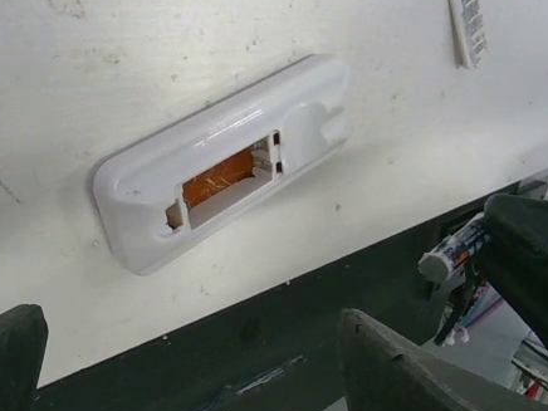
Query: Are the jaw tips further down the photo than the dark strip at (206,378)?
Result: No.
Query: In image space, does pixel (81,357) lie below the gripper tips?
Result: Yes.
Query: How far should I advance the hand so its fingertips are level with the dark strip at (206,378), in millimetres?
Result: I'd say 54mm.
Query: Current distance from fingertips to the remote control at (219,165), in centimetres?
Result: About 8.6cm from the remote control at (219,165).
